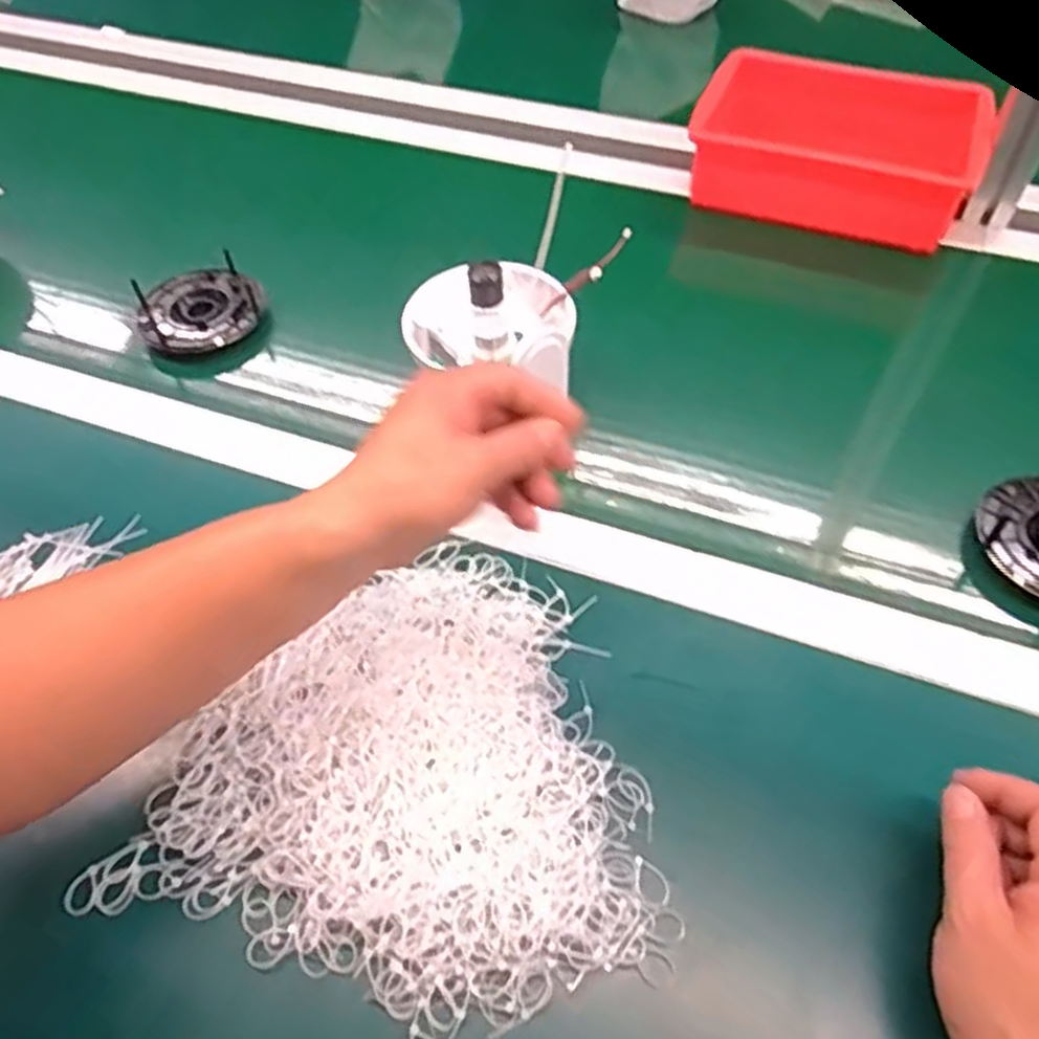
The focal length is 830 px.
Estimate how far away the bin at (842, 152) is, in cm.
76.6
